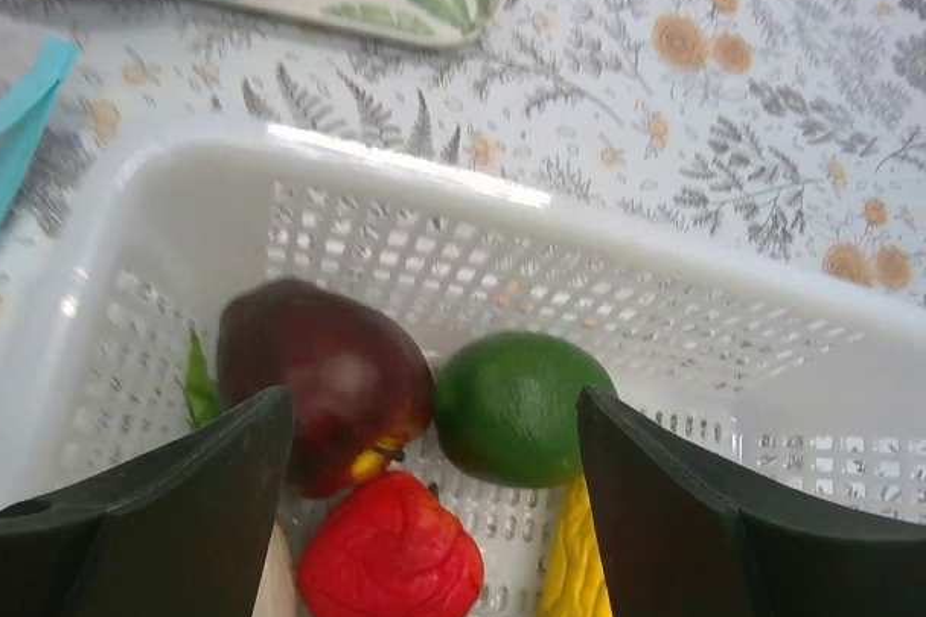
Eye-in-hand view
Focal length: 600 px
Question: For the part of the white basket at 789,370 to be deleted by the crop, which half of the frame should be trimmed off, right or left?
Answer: Right

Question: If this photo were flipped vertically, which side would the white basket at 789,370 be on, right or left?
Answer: Right

